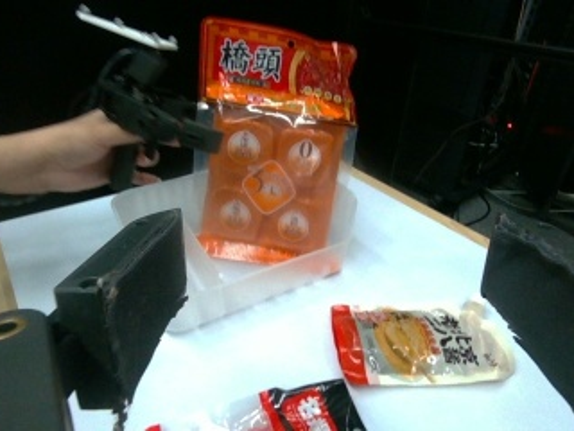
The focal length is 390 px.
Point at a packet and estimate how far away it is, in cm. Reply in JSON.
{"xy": [434, 345], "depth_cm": 35.1}
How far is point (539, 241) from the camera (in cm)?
8.0
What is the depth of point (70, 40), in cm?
101.7
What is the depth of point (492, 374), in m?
0.337
